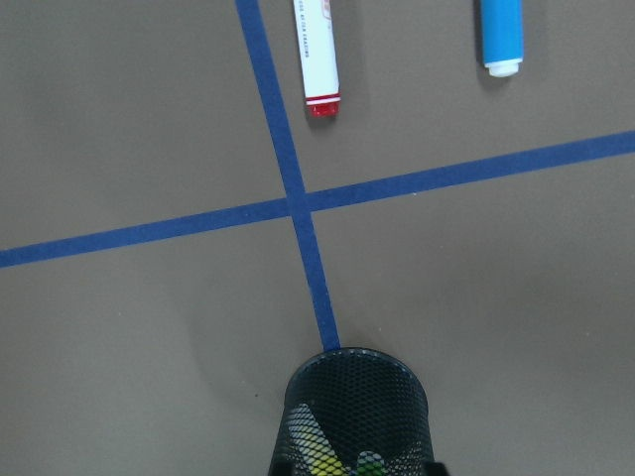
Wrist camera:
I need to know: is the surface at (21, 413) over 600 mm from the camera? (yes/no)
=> no
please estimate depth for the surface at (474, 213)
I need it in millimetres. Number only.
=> 224
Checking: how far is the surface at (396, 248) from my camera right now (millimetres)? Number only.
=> 234
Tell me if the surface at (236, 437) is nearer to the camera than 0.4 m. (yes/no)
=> yes
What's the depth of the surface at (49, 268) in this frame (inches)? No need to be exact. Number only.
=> 10
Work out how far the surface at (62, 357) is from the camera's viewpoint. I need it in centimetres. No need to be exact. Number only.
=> 28
